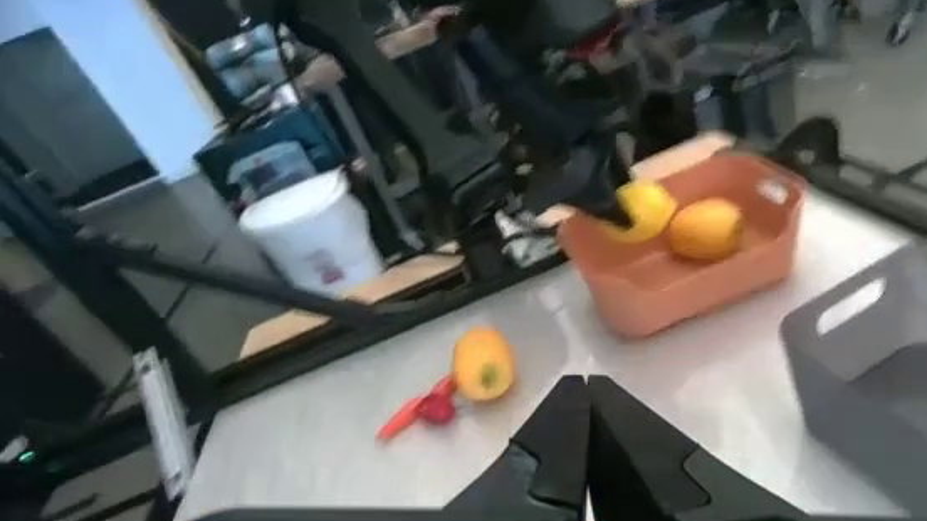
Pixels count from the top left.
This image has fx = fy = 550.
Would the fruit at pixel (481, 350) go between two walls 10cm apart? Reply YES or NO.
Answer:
YES
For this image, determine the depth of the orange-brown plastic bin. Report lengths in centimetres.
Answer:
46.9cm.
